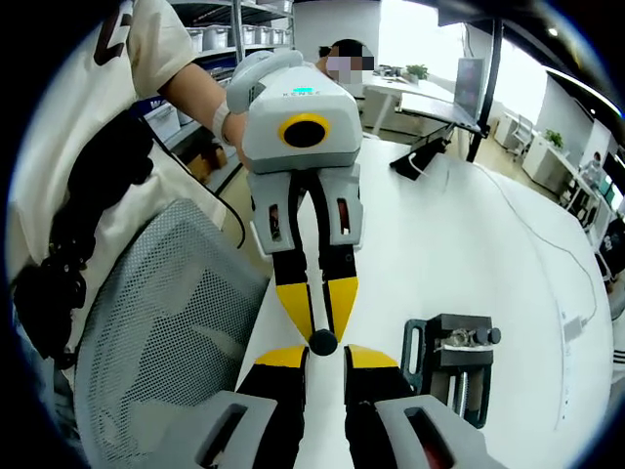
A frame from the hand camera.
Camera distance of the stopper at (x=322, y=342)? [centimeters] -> That's 12.2 cm.
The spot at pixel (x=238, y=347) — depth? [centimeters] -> The camera is 24.4 cm from the spot at pixel (x=238, y=347).
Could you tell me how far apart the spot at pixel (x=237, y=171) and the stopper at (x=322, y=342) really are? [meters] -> 1.898 m
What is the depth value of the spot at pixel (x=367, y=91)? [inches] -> That's 77.3 in.
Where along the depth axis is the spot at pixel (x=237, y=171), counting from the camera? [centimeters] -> 168.0 cm or so.
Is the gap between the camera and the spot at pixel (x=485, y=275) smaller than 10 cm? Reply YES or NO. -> NO
